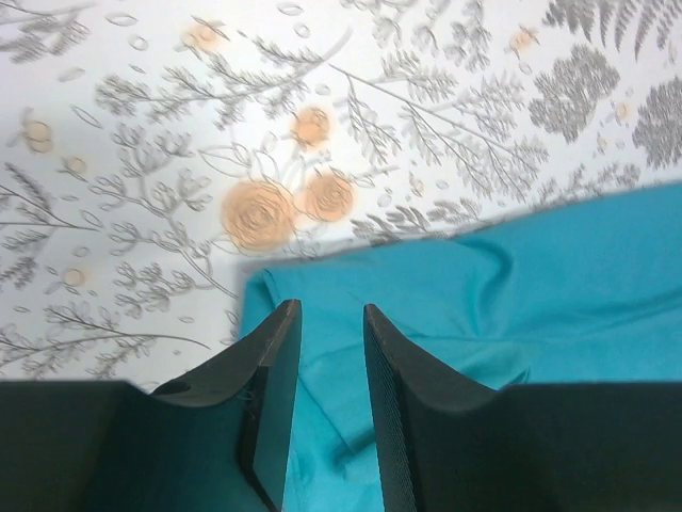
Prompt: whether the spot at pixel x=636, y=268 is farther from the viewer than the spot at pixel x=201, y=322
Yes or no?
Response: Yes

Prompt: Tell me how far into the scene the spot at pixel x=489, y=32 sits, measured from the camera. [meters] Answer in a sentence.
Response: I'd estimate 0.244 m.

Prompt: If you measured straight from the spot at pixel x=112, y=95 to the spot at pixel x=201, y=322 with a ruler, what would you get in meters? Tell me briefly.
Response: Best guess: 0.121 m.

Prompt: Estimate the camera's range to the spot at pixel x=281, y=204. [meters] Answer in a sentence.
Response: Its depth is about 0.229 m.

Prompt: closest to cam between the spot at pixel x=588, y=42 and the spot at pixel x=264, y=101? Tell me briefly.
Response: The spot at pixel x=264, y=101, I think.

